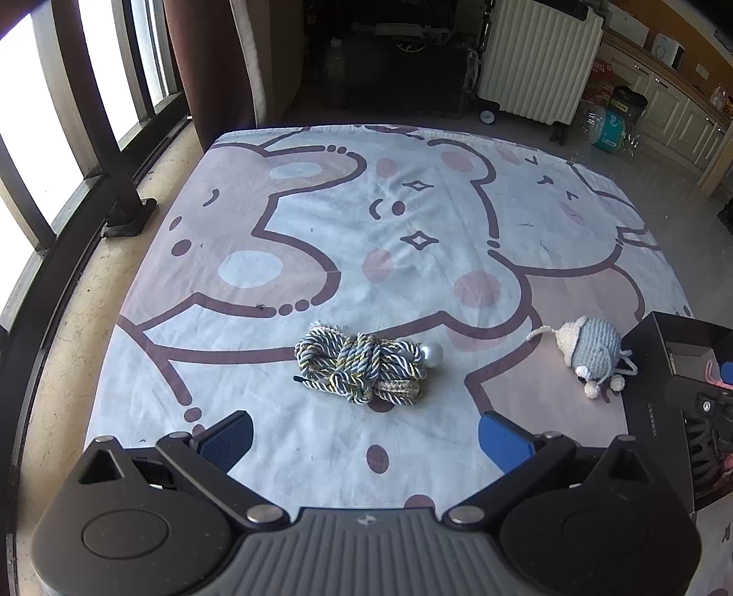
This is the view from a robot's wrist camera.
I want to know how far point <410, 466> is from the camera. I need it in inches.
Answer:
about 8.6in
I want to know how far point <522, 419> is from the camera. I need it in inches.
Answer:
about 9.3in
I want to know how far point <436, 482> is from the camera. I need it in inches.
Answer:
about 8.3in
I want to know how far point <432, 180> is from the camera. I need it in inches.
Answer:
about 15.1in
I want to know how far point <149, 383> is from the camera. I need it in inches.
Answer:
about 9.4in
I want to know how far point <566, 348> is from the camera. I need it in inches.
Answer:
about 9.8in
